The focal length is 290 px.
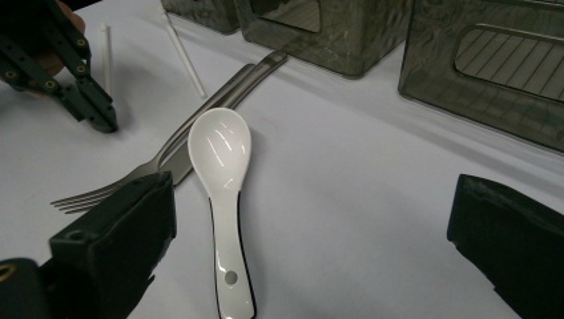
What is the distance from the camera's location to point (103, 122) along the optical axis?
228 millimetres

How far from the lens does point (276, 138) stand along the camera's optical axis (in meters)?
0.21

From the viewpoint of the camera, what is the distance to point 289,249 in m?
0.15

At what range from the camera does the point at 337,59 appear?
0.770 feet

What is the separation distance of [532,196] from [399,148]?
0.07 metres

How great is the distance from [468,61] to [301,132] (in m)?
0.15

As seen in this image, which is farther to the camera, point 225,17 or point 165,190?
point 225,17

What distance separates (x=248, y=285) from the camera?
5.44 inches

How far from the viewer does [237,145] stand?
19.0 cm

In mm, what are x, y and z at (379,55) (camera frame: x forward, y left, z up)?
(242, -82, 88)

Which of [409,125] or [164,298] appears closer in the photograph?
[164,298]

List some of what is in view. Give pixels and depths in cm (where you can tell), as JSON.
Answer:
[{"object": "spoon", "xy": [222, 153], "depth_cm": 18.8}, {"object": "fork", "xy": [100, 193]}]

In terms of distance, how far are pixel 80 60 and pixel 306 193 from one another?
0.21 metres

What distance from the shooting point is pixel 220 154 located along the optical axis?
188 mm

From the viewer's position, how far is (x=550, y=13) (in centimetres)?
13.1

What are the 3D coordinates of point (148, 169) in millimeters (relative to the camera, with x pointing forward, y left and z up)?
(204, 94, -7)

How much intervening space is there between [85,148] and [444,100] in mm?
276

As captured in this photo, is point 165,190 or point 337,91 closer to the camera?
point 165,190
